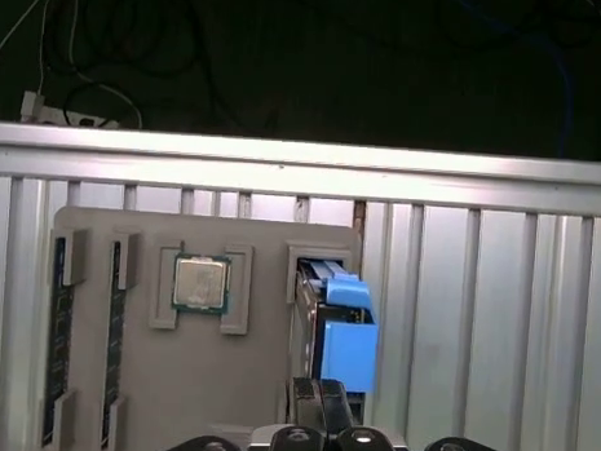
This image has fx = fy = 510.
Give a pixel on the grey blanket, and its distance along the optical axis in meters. No grey blanket visible.
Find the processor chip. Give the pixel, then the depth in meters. (x=200, y=283), 0.334 meters
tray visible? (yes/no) Yes.
